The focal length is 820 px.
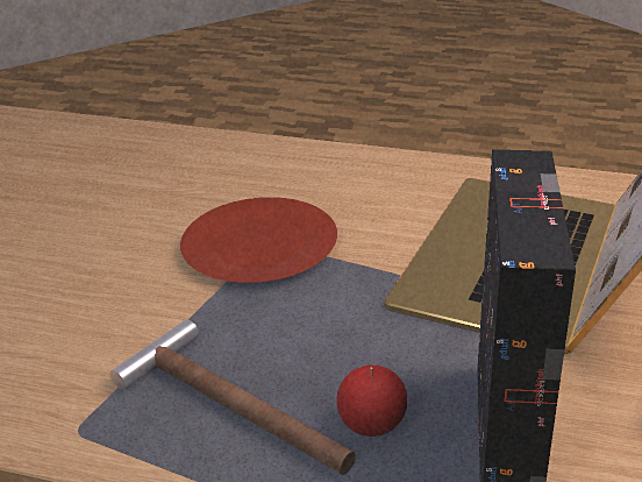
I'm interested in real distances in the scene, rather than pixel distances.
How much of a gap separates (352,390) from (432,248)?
35.0 centimetres

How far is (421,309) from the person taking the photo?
3.358 feet

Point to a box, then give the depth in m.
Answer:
(521,326), 0.653 m

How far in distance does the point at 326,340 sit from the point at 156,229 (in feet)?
1.204

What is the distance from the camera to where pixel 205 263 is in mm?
1133

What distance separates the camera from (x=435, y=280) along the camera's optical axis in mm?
1073

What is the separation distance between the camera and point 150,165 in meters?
1.408

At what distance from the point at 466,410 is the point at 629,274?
0.751 ft

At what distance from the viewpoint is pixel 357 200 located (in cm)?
127.8

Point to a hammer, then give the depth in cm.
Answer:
[228, 396], 90.0 cm

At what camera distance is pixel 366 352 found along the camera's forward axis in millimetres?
980

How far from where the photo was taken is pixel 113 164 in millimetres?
1417

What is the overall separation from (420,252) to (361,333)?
0.178 meters

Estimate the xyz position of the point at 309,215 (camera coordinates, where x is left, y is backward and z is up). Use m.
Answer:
(0.016, -1.224, 0.037)

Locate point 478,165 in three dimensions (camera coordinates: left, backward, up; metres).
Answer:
(-0.262, -1.355, 0.125)

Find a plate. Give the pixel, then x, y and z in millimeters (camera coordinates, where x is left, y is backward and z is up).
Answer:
(258, 240), at (88, -1189, 1)

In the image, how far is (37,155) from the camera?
1.459 m
